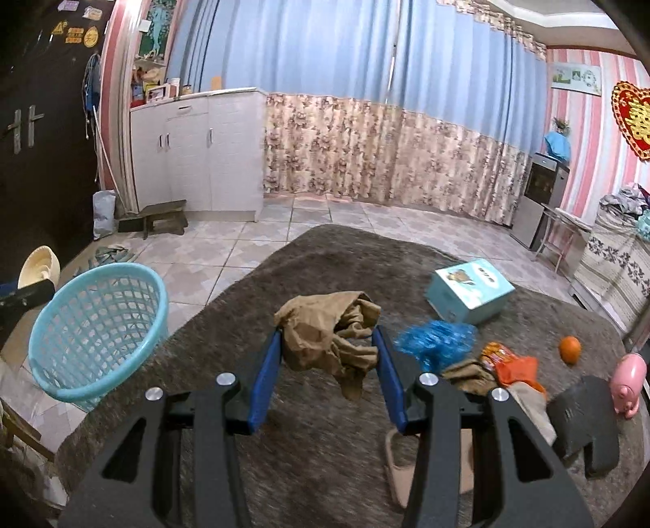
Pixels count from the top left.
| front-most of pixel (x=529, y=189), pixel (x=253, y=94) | Pixel (x=253, y=94). |
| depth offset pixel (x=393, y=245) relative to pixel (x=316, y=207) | -1.61 m. |
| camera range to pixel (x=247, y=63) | 1.43 m. |
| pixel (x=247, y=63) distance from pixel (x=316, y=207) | 1.39 m. |
